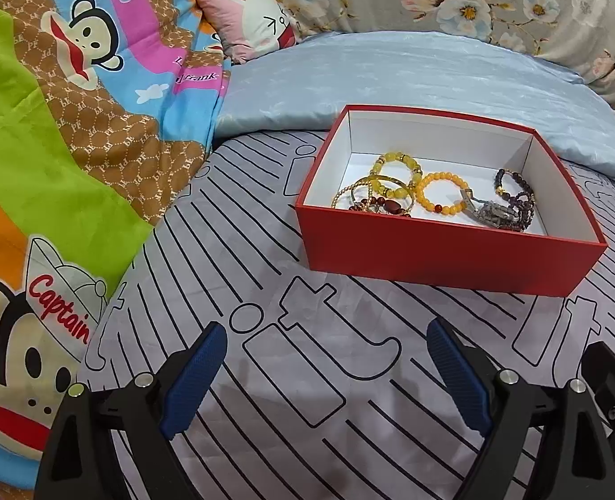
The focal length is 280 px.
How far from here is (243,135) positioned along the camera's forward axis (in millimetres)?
398

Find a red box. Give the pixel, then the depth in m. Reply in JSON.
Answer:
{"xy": [449, 262], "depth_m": 0.163}

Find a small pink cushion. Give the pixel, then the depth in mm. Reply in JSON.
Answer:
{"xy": [248, 16], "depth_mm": 614}

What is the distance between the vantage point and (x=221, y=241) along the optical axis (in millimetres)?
250

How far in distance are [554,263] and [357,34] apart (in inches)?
39.85

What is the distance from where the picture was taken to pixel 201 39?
0.563 meters

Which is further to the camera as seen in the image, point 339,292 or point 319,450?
point 339,292

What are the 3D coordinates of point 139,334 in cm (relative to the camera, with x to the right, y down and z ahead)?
(-14.4, 7.1, 19.4)

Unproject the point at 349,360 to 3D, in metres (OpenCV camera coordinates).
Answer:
(0.026, 0.071, 0.165)

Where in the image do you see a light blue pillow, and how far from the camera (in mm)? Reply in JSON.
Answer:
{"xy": [413, 75], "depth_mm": 429}

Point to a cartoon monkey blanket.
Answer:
(56, 132)

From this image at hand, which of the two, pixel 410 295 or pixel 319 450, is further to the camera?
pixel 410 295

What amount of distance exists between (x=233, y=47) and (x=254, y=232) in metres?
0.750

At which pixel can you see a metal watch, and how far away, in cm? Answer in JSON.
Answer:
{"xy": [489, 212], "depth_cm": 20.8}

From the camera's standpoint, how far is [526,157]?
23.7 cm

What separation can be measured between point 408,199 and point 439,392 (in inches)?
7.01

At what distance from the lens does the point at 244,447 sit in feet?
0.444

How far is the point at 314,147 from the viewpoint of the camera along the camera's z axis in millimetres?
339

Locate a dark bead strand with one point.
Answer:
(519, 197)

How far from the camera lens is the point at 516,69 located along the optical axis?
514 millimetres

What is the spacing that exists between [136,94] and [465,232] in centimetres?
50.6

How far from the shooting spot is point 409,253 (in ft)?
0.549

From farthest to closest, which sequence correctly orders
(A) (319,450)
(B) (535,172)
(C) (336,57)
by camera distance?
(C) (336,57) > (B) (535,172) > (A) (319,450)
